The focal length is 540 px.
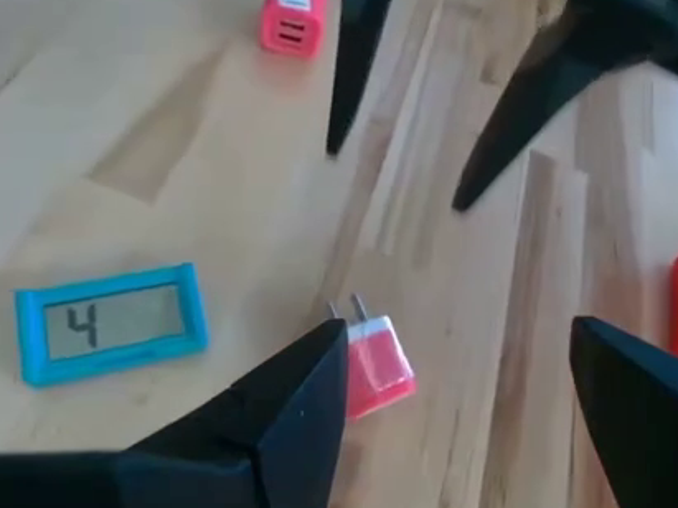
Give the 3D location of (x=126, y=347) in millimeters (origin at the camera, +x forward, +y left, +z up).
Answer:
(218, 80, -35)

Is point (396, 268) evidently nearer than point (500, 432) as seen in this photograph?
No

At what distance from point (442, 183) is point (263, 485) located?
0.260 m

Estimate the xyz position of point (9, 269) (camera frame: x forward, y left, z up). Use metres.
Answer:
(0.235, 0.131, -0.006)

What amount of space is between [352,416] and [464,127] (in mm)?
196

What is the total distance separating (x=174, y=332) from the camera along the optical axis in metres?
0.225

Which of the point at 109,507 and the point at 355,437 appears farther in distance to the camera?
the point at 355,437

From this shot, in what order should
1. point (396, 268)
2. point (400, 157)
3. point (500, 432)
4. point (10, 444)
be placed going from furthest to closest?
point (400, 157) > point (396, 268) > point (500, 432) > point (10, 444)

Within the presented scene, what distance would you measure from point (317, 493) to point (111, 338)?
0.516ft

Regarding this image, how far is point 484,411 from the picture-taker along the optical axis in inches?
9.87

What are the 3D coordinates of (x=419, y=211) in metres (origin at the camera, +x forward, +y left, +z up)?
(0.292, -0.045, 0.023)

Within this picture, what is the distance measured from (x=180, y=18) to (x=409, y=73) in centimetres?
13.7

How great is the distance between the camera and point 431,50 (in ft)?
1.152

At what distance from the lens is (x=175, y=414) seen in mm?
224

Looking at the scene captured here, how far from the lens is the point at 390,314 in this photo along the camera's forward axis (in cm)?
26.2

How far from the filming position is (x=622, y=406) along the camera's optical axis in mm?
80

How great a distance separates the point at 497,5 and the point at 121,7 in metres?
0.258

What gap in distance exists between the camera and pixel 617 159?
0.349 meters

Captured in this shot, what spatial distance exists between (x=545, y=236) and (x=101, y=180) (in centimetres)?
23.5

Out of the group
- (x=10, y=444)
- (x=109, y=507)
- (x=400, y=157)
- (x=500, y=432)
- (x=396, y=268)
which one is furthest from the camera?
(x=400, y=157)

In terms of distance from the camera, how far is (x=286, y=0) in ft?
0.951

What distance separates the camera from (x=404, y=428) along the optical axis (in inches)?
9.43
